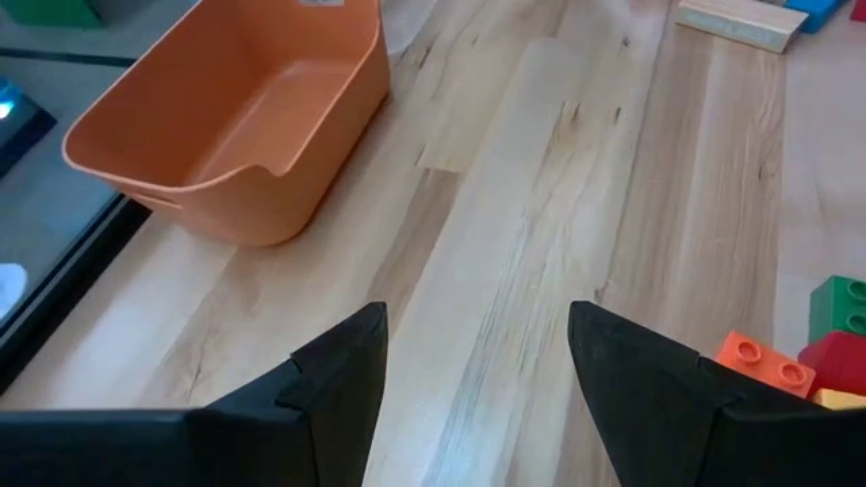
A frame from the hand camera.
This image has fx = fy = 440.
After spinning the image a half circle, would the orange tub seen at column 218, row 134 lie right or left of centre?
Right.

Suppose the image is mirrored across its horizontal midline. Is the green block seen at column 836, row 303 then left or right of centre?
Right.

